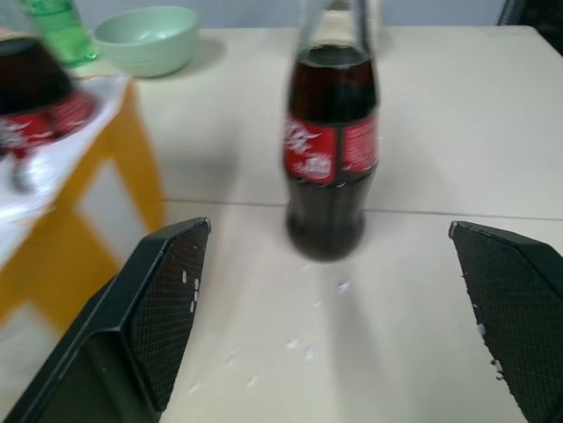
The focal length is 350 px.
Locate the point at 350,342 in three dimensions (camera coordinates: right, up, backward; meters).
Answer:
(0.044, -0.078, -0.206)

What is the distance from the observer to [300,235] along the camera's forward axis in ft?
0.81

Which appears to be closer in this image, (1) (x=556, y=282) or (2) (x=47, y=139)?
(1) (x=556, y=282)

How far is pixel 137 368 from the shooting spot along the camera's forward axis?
0.198 feet

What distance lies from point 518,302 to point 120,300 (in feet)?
0.26

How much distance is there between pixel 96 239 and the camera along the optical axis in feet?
0.56

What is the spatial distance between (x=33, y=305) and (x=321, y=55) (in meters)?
0.17

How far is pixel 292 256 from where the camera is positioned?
0.25 meters

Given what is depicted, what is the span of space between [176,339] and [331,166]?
14.0cm

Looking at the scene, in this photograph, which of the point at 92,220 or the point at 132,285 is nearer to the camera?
the point at 132,285

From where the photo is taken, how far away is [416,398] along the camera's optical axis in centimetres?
18.0

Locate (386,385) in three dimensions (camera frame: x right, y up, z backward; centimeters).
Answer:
(5.9, -9.5, -18.7)

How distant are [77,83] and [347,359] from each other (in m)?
0.22

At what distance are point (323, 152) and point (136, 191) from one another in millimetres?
116

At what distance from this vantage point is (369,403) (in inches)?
7.17

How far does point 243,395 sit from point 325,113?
0.16m

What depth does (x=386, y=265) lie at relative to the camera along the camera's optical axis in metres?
0.24

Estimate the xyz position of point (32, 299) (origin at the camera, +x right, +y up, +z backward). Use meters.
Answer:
(-0.096, -0.035, -0.134)

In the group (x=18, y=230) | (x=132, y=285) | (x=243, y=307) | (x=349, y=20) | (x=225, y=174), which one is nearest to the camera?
(x=132, y=285)

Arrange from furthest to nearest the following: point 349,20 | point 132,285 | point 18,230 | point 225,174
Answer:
1. point 225,174
2. point 349,20
3. point 18,230
4. point 132,285

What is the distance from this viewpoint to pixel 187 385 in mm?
192

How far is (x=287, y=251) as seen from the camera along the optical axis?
25.5cm

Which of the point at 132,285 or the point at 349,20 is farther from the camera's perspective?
the point at 349,20
